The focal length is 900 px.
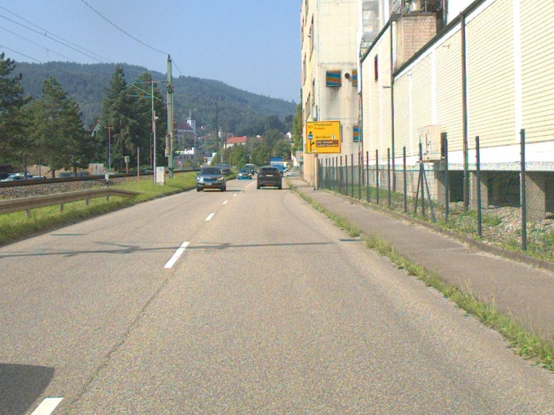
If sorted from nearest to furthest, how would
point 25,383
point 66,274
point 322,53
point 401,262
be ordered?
point 25,383 → point 66,274 → point 401,262 → point 322,53

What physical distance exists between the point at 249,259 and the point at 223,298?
4745mm

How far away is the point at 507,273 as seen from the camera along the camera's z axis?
12.2m

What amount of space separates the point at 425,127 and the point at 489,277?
15.1 metres

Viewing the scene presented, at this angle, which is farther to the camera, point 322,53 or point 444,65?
point 322,53

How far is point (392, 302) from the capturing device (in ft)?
34.5

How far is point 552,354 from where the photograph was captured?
7.20 meters

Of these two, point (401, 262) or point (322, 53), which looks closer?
point (401, 262)

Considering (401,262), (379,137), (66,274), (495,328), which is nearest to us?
(495,328)

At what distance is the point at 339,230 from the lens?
73.6ft

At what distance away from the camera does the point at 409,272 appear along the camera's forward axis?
13.3m

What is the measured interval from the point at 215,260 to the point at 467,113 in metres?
9.99

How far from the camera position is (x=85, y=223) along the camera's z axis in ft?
81.7

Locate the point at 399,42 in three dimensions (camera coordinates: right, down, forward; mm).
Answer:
(5085, -6563, 37101)

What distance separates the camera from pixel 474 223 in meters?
19.8

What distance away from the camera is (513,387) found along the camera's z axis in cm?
640

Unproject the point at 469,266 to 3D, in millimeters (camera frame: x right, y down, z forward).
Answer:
(2827, 823, 13201)

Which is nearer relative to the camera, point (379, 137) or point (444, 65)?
point (444, 65)

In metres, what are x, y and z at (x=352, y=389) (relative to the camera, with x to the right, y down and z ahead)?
(0.53, 1.22, 6.34)

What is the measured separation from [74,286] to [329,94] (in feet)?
172

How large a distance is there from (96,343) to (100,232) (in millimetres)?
13715

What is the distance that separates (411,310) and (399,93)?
26.9m

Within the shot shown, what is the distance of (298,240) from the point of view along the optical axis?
19143 mm
